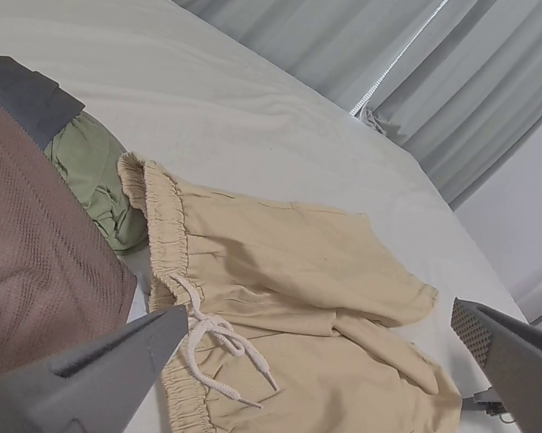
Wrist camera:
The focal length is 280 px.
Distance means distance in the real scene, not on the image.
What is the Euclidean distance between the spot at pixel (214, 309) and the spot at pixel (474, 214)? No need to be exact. ~231 cm
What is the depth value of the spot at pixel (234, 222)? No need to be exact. ~25 cm
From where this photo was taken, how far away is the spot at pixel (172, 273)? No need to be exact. ~22 cm
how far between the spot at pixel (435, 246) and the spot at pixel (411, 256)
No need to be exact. ~20 cm
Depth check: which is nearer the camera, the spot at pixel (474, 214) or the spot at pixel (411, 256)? the spot at pixel (411, 256)
